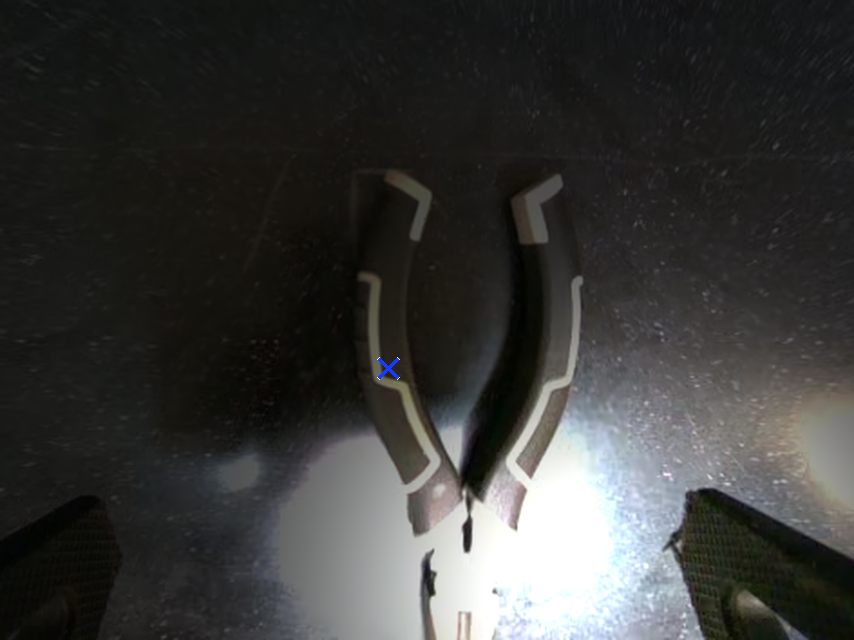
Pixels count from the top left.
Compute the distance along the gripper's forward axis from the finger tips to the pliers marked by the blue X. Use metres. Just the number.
0.054

